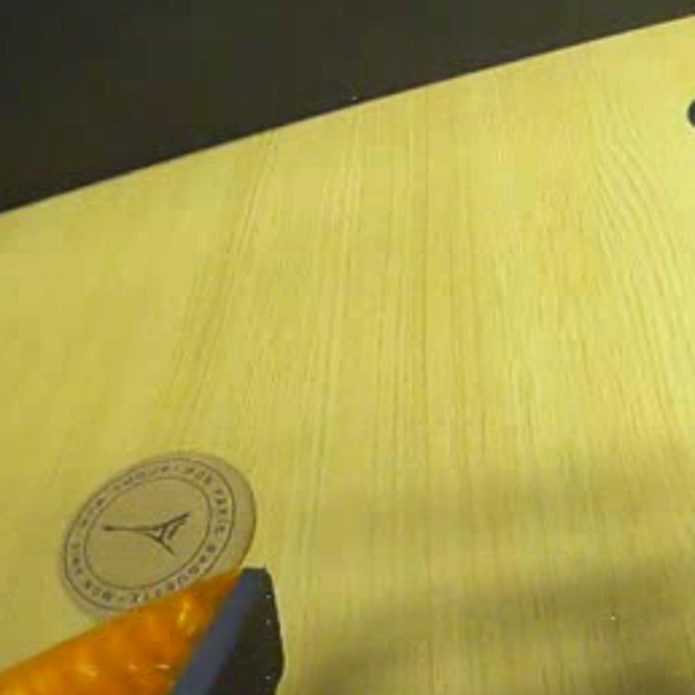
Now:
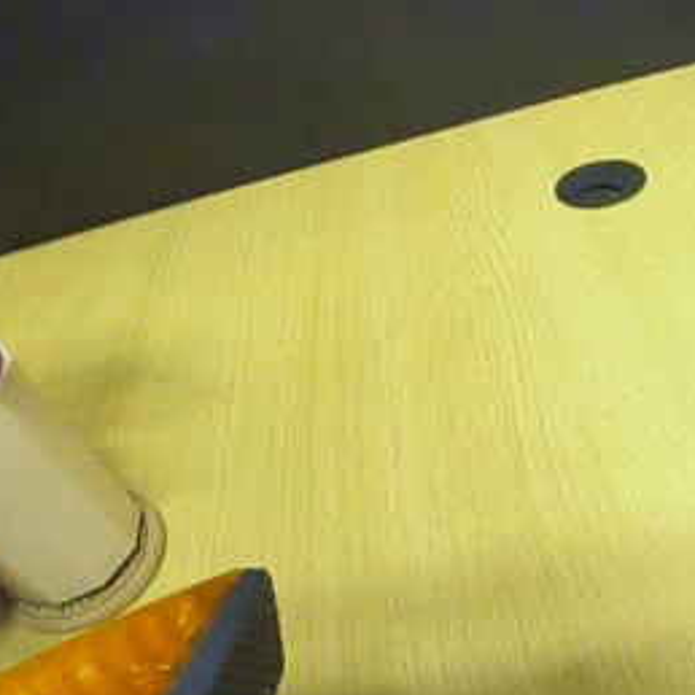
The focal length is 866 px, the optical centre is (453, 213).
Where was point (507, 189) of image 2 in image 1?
[634, 115]
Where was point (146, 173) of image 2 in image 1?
[232, 99]
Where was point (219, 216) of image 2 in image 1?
[312, 144]
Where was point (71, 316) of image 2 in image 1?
[150, 254]
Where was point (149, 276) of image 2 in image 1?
[235, 208]
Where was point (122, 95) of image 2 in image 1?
[206, 14]
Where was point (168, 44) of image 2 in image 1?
out of view
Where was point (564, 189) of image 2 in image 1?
out of view
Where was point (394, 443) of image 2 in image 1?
[519, 399]
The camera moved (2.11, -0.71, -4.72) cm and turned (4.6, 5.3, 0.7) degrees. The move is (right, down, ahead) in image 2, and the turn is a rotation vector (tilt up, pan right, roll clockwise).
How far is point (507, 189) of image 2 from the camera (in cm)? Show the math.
Match in image 1: (634, 115)
Lens distortion: too large to triangulate
Estimated depth ≈ 51.8 cm
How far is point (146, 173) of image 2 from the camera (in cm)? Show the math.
Match in image 1: (232, 99)
Lens distortion: too large to triangulate
Estimated depth ≈ 59.9 cm
